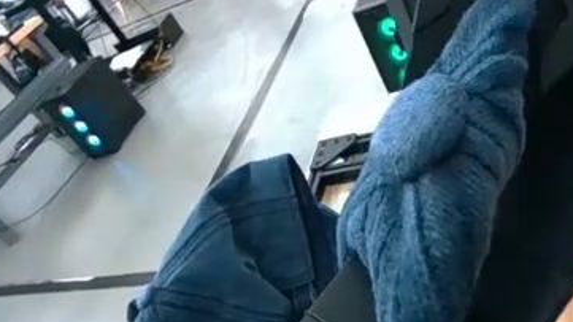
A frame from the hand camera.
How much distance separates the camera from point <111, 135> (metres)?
3.54 metres
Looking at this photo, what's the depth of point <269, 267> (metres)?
0.38 metres
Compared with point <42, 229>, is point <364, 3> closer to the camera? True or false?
True
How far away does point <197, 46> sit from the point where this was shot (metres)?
4.34 metres
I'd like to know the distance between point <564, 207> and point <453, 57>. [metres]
0.05 metres
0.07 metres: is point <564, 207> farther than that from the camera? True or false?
True
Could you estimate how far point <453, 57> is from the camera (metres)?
0.10 metres
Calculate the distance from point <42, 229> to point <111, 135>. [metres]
0.74 metres
